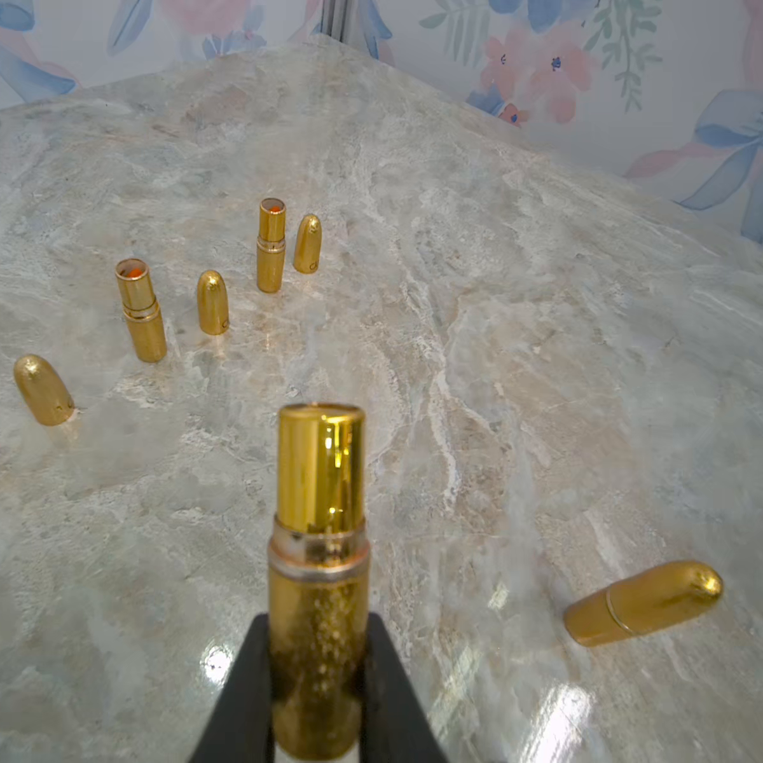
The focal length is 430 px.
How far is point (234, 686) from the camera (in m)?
0.07
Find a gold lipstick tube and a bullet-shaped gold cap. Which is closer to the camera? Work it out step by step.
Gold lipstick tube: at (320, 544), depth ≈ 7.4 cm
Bullet-shaped gold cap: at (672, 592), depth ≈ 15.7 cm
Depths: 7.4 < 15.7
Answer: gold lipstick tube
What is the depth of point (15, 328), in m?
0.26
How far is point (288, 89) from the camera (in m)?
0.51
